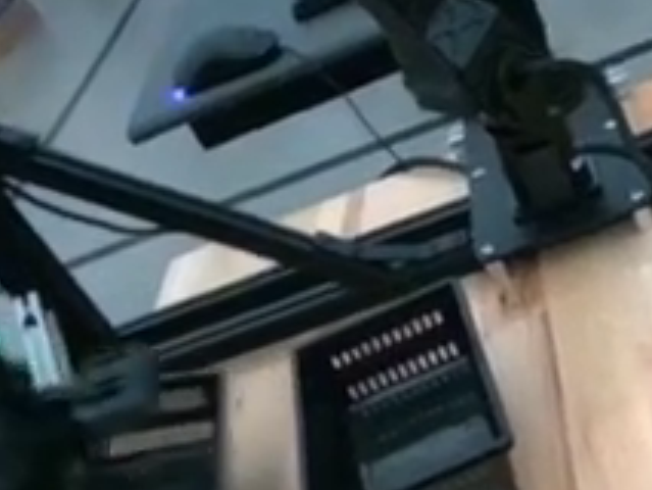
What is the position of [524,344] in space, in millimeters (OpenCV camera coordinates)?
(128, 63, 618)

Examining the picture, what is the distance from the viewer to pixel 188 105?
3.507 ft

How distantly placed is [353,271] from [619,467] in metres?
0.27

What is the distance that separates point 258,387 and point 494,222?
205mm

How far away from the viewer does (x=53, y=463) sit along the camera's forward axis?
1.703ft

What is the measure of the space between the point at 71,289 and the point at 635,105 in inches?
17.87

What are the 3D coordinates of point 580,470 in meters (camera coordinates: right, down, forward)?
(0.137, 0.121, 0.510)

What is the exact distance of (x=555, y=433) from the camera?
54.2 centimetres

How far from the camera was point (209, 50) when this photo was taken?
1.10m

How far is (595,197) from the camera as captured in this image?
0.67 meters

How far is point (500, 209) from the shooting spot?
0.71 metres

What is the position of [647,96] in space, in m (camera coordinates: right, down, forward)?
(0.261, -0.121, 0.787)

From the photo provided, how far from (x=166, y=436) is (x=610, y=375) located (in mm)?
257

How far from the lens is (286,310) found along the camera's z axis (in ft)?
2.46

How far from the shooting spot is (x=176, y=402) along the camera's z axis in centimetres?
58.5

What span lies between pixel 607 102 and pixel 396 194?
0.691 feet

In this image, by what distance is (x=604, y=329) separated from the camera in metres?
0.59
